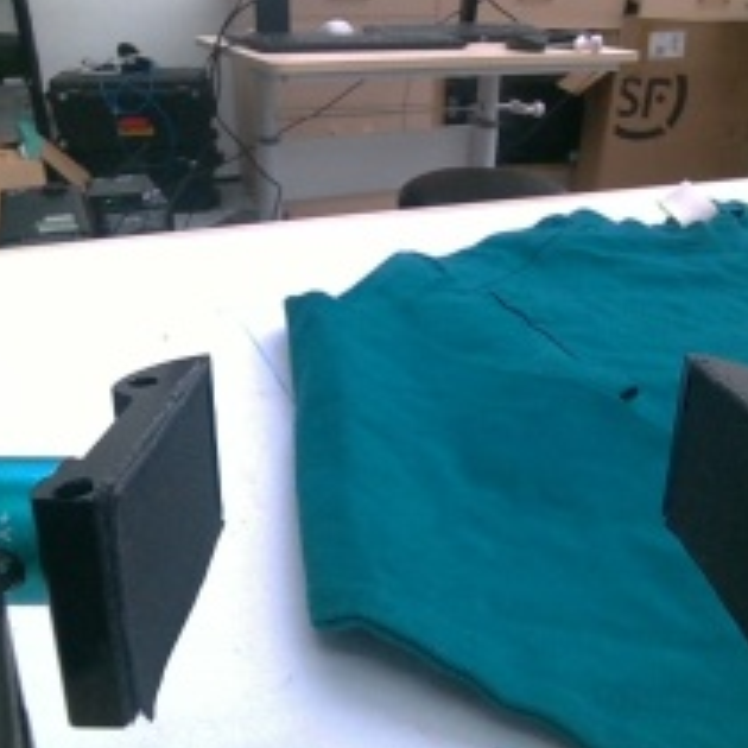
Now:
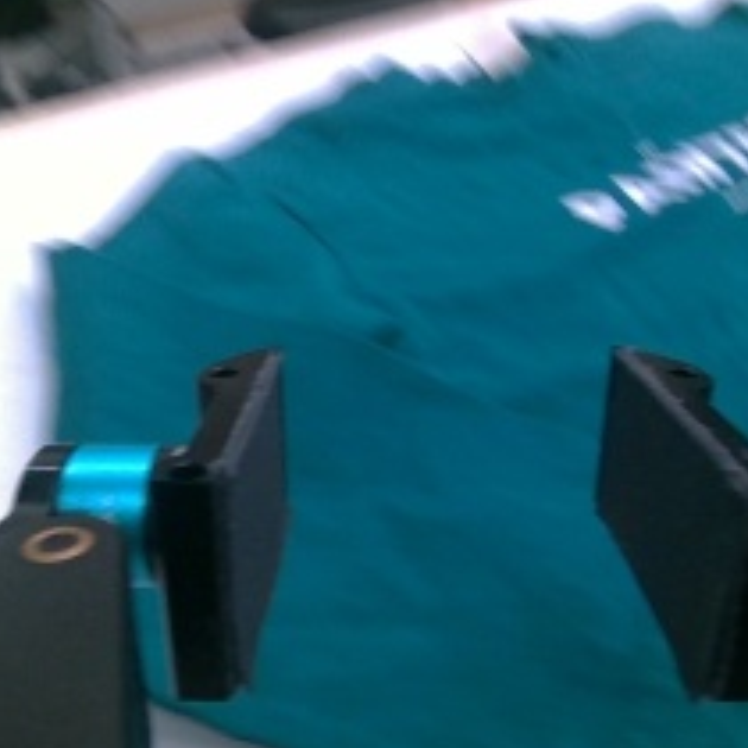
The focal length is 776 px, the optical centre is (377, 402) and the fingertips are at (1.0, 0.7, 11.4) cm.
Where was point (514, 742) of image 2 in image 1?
out of view
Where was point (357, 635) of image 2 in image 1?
[621, 644]
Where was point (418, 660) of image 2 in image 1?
[689, 676]
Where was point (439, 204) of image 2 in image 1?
[646, 317]
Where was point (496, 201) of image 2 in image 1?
[704, 322]
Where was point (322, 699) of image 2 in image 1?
[593, 694]
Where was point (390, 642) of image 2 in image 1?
[655, 656]
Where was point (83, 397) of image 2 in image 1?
[348, 409]
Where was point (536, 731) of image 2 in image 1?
out of view
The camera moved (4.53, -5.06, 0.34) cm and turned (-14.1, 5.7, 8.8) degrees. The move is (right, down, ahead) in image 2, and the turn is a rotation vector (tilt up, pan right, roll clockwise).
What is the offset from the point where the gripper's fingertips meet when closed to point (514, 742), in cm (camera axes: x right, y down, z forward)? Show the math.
Same point in image 1: out of view, so can't triangulate
Estimated depth ~ 16.0 cm
Right of the camera = (x - centre x) * depth / focal length = (514 - 377) * 16.0 / 776 = 2.8 cm
Down from the camera = (y - centre y) * depth / focal length = (742 - 402) * 16.0 / 776 = 7.0 cm
From the fingertips = (right, down, depth) - fingertips = (2.8, 7.0, 16.0) - (1.0, 0.7, 11.4) = (1.8, 6.3, 4.6) cm
Would the fingertips close on that exact spot? no
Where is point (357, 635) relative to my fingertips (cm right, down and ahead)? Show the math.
Same point in image 1: (621, 644)
Lens distortion: small
Without the rotation = (621, 644) rotated by (14.1, -5.7, -8.8) degrees = (548, 411)
Disparity in y = 411 - 635 = -224 px
Pixels from centre = 411 - 402 = 9 px
Depth = (focal length * move down - pixels from centre * move ahead) / disparity = (776 * (-5.06) - 9 * 0.34) / (-224) = (-3926.56 - 3.06) / (-224) = -3929.62 / (-224) = 17.5 cm
Right of the camera = (x - centre x) * depth / focal length = (357 - 377) * 17.5 / 776 = -0.5 cm
Down from the camera = (y - centre y) * depth / focal length = (635 - 402) * 17.5 / 776 = 5.3 cm
From the fingertips = (right, down, depth) - fingertips = (-0.5, 5.3, 17.5) - (1.0, 0.7, 11.4) = (-1.5, 4.6, 6.1) cm
Would the fingertips close on that exact spot? no
